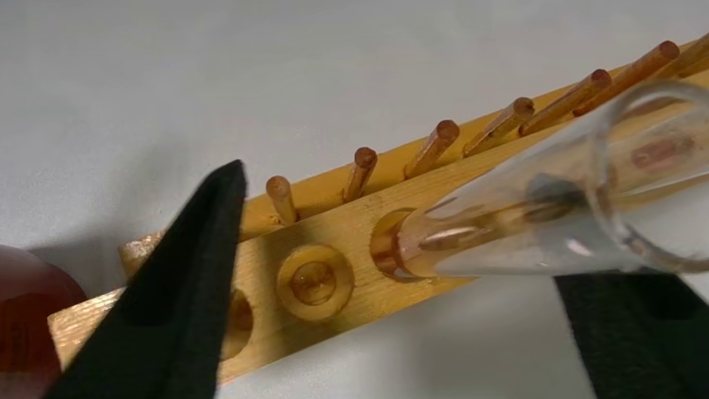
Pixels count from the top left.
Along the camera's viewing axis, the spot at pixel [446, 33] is 9.9 in out.
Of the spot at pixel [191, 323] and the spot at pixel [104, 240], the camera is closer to the spot at pixel [191, 323].
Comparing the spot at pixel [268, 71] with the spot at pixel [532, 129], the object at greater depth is the spot at pixel [268, 71].
